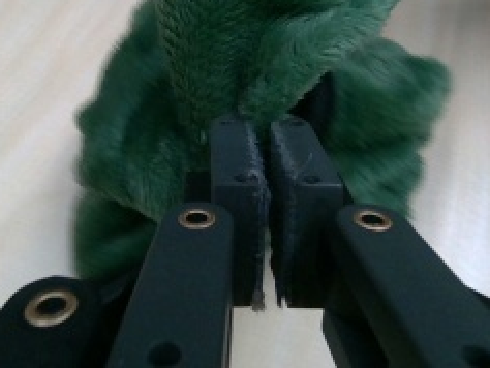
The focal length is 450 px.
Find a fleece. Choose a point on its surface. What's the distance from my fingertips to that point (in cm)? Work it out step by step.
Where the fingertips would meet: pixel (255, 149), depth ≈ 11.4 cm
Fleece: pixel (265, 40), depth ≈ 10.4 cm
Ahead = object depth - fingertip depth = 10.4 - 11.4 = -1.0 cm
Right of the fingertips ≈ 0.2 cm
Down from the fingertips ≈ -2.6 cm
Straight-line distance = √(ahead² + right² + down²) = √((-1.0)² + 0.2² + (-2.6)²) = 2.8 cm
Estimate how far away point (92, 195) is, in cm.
18.9
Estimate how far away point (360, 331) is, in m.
0.068
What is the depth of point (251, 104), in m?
0.109
